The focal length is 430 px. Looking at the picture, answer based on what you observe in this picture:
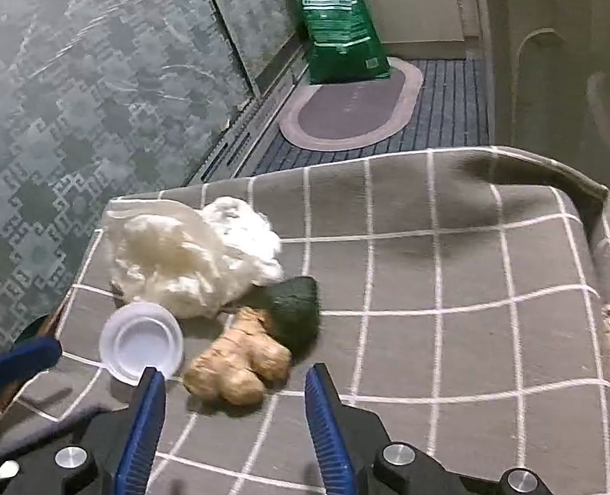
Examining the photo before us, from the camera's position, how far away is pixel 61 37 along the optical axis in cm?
54.2

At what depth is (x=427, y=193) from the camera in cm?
19.2

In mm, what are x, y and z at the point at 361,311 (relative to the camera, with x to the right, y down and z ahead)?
(25, 28, 187)

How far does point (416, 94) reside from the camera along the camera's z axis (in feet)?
3.787

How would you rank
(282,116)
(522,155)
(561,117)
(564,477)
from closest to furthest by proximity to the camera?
(564,477)
(522,155)
(561,117)
(282,116)

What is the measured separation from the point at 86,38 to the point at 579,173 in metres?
0.720

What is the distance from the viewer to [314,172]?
218 millimetres

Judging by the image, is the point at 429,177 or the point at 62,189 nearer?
the point at 429,177

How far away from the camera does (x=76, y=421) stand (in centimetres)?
13.0

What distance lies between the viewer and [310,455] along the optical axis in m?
0.142

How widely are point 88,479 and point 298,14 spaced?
1.614 m

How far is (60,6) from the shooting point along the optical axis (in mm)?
527

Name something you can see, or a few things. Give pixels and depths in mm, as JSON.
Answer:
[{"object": "ginger root", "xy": [239, 362], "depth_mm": 163}, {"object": "lid", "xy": [140, 342], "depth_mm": 188}]

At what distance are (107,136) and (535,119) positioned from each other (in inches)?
25.96

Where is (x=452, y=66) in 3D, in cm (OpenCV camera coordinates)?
(48.9, -57.3, 122.7)

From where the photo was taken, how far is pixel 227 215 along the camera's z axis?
0.224 meters

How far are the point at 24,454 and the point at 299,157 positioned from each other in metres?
1.011

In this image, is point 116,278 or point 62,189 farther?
point 62,189
